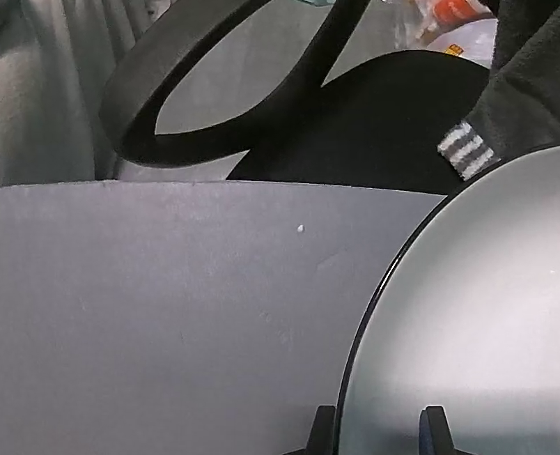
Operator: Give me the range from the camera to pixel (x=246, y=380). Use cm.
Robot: Depth: 15.3 cm.
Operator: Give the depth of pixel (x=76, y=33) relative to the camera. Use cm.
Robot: Looks like 67.1 cm.
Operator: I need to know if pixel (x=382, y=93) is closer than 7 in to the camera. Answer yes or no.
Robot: No.
